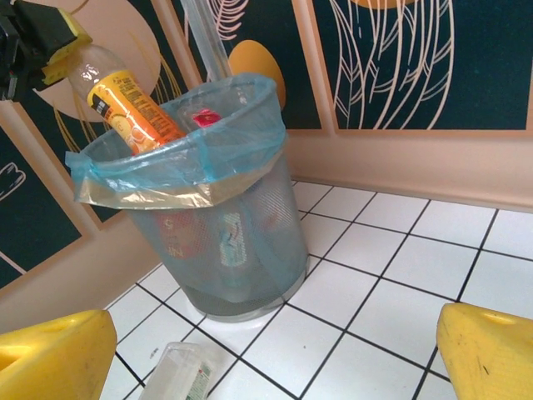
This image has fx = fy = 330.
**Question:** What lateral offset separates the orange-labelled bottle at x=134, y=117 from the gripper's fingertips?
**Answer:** The side offset from the fingertips to the orange-labelled bottle at x=134, y=117 works out to 14.8 cm left.

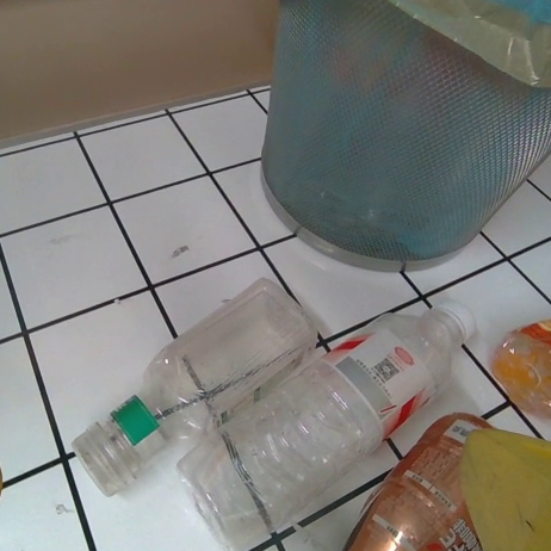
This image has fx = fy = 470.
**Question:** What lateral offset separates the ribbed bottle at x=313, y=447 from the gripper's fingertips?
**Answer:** The side offset from the fingertips to the ribbed bottle at x=313, y=447 works out to 5.1 cm right.

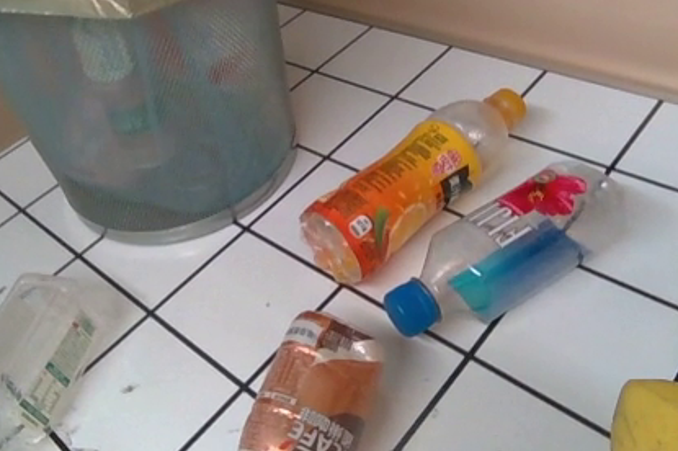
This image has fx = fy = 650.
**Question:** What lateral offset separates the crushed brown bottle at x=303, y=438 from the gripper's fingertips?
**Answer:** The side offset from the fingertips to the crushed brown bottle at x=303, y=438 works out to 1.0 cm right.

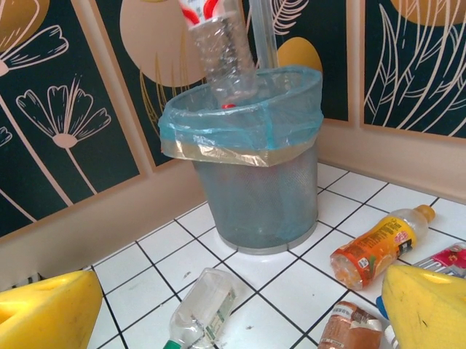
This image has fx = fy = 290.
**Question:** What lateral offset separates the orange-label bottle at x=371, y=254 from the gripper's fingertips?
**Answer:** The side offset from the fingertips to the orange-label bottle at x=371, y=254 works out to 19.6 cm right.

